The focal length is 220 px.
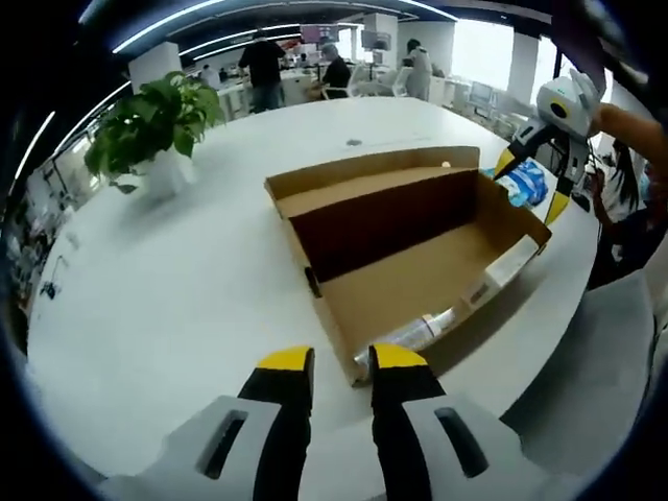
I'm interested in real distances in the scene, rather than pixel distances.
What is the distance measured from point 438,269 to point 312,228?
16.7 centimetres

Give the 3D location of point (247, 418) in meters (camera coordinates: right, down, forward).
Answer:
(-0.030, 0.054, 0.050)

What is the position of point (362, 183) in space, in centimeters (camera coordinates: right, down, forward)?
(3.3, -10.7, 35.0)

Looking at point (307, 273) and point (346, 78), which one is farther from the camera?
point (346, 78)

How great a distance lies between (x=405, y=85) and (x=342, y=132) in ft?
10.153

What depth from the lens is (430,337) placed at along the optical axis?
18.3 cm

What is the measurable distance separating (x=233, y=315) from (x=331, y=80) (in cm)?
284.2

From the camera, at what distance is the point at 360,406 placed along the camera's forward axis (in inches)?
6.61

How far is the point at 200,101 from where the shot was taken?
332mm

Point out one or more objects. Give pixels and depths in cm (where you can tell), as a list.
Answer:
- potted plant (156, 114)
- blue packs (519, 177): 36.1 cm
- open brown cardboard shoe box (407, 271): 26.5 cm
- white table (156, 283): 25.4 cm

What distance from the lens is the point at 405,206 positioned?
0.262 metres

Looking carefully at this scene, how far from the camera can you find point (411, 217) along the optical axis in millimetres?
279

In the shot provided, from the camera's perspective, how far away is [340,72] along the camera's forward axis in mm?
2053

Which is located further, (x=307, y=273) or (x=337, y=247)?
(x=337, y=247)

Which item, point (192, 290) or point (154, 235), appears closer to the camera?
point (192, 290)

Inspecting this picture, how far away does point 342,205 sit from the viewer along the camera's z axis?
8.76 inches

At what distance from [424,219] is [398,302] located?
126 mm

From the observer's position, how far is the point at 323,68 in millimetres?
2199
